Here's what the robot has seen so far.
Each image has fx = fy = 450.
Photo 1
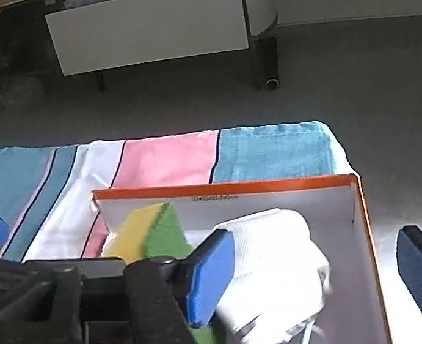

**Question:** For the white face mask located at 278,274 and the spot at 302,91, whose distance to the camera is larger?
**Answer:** The spot at 302,91 sits farther back.

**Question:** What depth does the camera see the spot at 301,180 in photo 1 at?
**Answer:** The spot at 301,180 in photo 1 sits about 35 cm away.

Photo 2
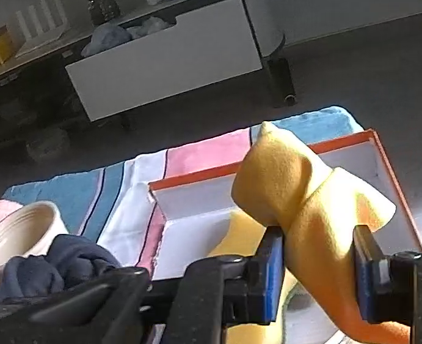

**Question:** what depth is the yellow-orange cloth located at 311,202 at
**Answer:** It's about 13 cm away.

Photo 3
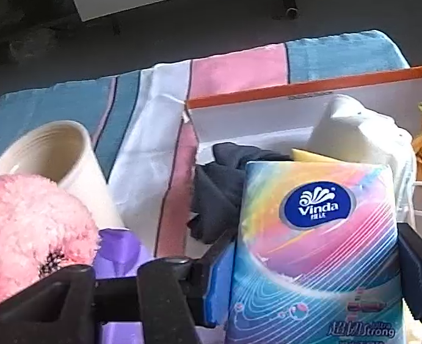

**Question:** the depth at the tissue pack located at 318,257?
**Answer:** About 12 cm from the camera.

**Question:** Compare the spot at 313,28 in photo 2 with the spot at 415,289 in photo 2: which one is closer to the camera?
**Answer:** That's the spot at 415,289 in photo 2.

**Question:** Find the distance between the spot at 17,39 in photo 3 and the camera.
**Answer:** Roughly 160 cm from the viewpoint.

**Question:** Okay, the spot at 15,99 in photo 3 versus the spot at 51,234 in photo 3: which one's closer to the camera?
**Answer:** That's the spot at 51,234 in photo 3.

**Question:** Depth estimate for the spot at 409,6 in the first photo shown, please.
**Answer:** About 148 cm.

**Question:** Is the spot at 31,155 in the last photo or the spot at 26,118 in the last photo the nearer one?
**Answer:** The spot at 31,155 in the last photo, by the look of it.

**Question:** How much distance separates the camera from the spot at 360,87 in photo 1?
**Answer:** 128 cm or so.

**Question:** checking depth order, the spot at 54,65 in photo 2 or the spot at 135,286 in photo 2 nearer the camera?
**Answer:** The spot at 135,286 in photo 2, by the look of it.

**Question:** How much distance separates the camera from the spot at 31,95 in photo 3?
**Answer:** Estimated at 60 cm.

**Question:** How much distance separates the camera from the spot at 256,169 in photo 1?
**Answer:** The camera is 45 cm from the spot at 256,169 in photo 1.

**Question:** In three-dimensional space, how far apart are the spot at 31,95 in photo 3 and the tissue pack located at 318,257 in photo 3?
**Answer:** roughly 57 cm

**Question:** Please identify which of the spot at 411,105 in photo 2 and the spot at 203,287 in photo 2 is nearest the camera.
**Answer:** The spot at 203,287 in photo 2 is in front.

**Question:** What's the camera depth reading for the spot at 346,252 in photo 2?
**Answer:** Somewhere near 12 cm.

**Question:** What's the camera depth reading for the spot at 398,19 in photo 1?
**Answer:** 151 cm from the camera.

